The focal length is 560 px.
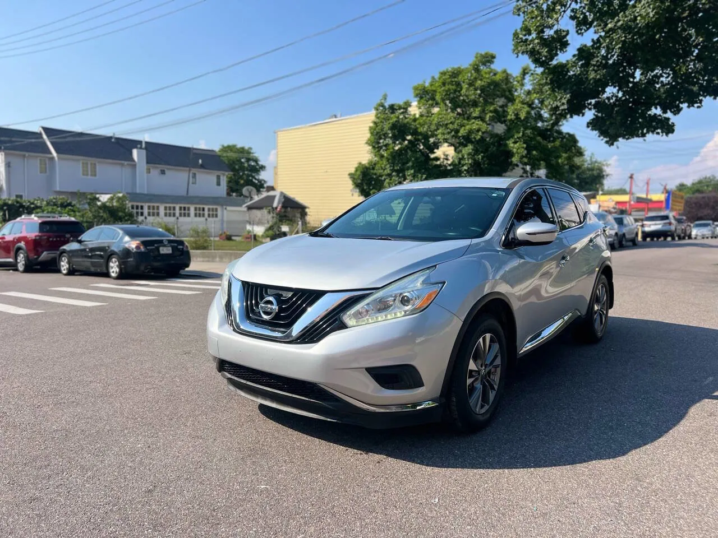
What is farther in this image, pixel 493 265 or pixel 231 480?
pixel 493 265

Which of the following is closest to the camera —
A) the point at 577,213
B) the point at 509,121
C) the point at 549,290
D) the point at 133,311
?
the point at 549,290

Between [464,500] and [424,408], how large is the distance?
579mm

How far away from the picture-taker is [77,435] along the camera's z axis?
382 centimetres

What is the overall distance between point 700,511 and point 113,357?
17.4 ft

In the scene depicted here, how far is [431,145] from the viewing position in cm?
2486

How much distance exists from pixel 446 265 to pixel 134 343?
175 inches

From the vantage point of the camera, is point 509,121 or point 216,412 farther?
point 509,121

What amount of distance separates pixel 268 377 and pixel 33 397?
2467mm

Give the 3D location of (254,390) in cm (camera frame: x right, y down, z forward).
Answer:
(-67, 78, 358)

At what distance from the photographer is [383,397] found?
3.26 meters

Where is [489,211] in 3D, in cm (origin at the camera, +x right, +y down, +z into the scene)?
(105, -46, 447)

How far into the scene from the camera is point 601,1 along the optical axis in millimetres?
15070

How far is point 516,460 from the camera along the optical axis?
3.43m

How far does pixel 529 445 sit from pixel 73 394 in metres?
3.68

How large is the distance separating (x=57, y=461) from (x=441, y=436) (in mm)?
2430

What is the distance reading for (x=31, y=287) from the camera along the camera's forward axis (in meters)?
12.5

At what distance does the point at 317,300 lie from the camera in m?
3.35

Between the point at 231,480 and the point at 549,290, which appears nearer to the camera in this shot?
the point at 231,480

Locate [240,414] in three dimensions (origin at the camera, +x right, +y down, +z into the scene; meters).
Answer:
(-0.89, 1.09, 4.19)

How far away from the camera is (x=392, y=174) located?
2473 cm

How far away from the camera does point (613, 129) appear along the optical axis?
17234 mm

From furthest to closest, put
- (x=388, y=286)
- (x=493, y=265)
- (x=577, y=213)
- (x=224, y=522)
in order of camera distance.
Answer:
(x=577, y=213), (x=493, y=265), (x=388, y=286), (x=224, y=522)
